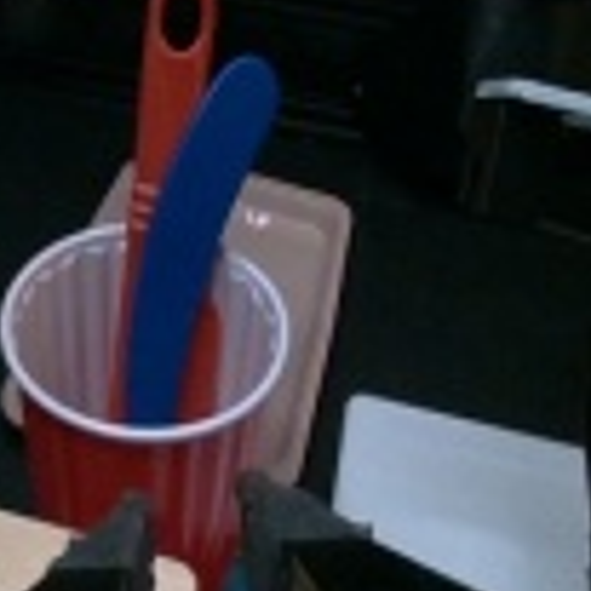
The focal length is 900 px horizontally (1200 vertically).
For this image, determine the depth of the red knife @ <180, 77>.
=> 32.2cm
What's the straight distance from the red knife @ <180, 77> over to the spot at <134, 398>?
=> 8.8cm
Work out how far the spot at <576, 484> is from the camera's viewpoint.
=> 41.7cm
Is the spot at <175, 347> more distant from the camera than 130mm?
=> yes
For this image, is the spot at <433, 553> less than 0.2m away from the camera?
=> no
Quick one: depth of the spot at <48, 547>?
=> 23.0cm
